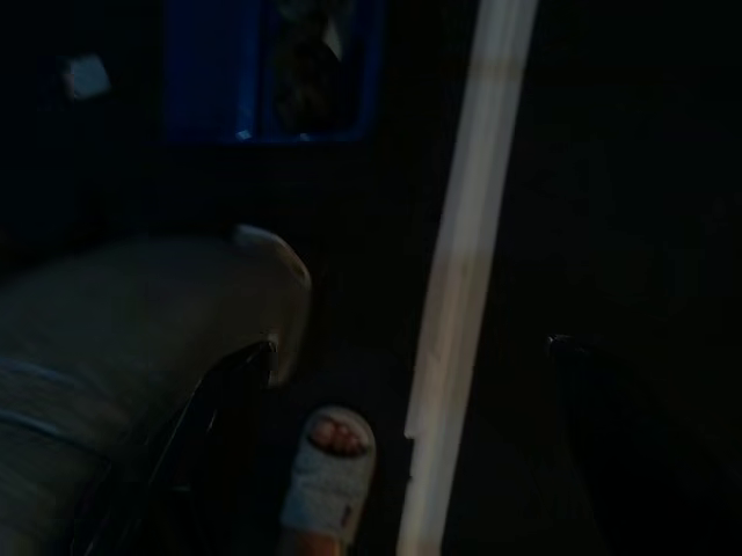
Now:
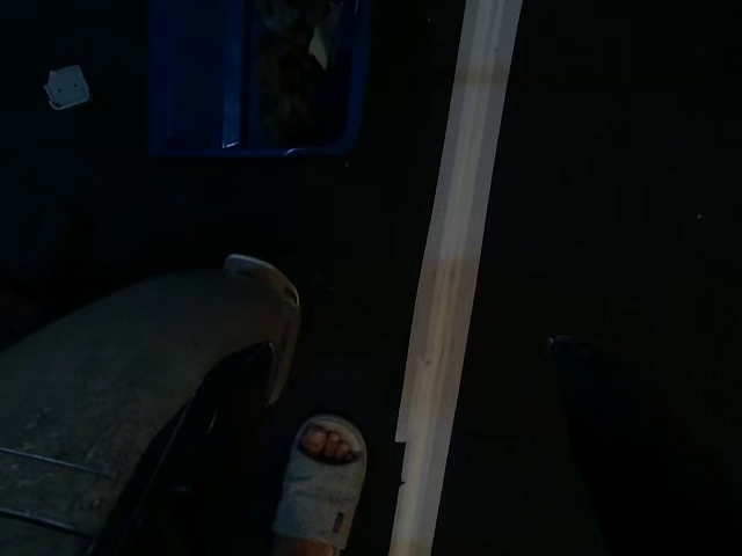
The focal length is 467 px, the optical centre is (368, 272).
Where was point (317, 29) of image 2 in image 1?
[331, 20]
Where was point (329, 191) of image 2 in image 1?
[342, 183]
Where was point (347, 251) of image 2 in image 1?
[358, 244]
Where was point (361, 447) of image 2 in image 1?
[370, 441]
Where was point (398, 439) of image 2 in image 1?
[407, 435]
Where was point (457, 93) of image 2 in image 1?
[471, 85]
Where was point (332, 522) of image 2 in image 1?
[339, 516]
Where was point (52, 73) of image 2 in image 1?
[71, 63]
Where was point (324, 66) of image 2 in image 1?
[338, 58]
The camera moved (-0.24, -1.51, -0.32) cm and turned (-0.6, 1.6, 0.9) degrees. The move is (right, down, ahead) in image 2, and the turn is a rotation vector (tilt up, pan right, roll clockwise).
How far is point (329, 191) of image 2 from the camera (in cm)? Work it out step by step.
Same point in image 1: (342, 183)
Lens distortion: small
With the camera's turn undone = (342, 183) rotated by (0.6, -1.6, -0.9) degrees = (327, 178)
Disparity in y = 178 - 191 = -13 px
Pixels from centre = 178 - 272 = -94 px
Depth = (focal length × move down - pixels from centre × move ahead) / disparity = (467 × (-1.51) - (-94) × (-0.32)) / (-13) = (-705.17 - 30.08) / (-13) = -735.25 / (-13) = 56.6 cm
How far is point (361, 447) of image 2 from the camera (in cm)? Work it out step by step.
Same point in image 1: (370, 441)
Lens distortion: small
With the camera's turn undone = (370, 441) rotated by (0.6, -1.6, -0.9) degrees = (360, 436)
Disparity in y = 436 - 447 = -11 px
Pixels from centre = 436 - 272 = 164 px
Depth = (focal length × move down - pixels from centre × move ahead) / disparity = (467 × (-1.51) - 164 × (-0.32)) / (-11) = (-705.17 - (-52.48)) / (-11) = -652.69 / (-11) = 59.3 cm
